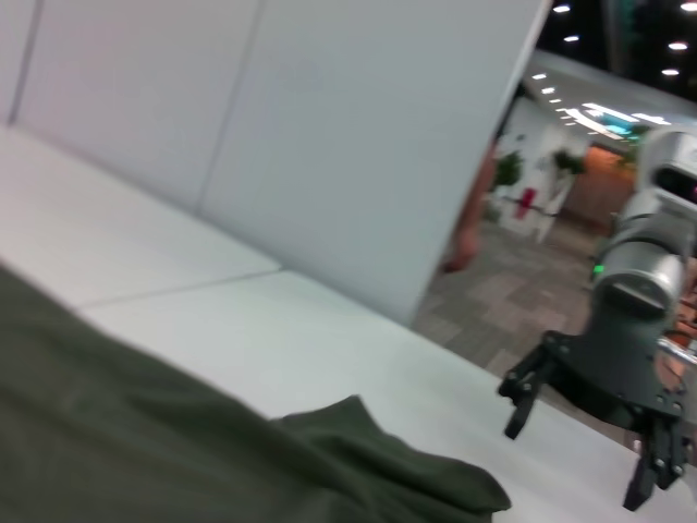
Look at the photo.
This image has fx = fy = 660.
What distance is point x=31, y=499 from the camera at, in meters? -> 0.377 m
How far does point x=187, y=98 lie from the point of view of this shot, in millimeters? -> 1066 mm
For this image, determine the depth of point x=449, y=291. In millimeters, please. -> 4580 mm
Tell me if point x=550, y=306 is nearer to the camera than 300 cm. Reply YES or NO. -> NO
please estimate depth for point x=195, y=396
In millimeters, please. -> 518 mm
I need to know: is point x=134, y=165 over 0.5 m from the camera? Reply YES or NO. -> YES
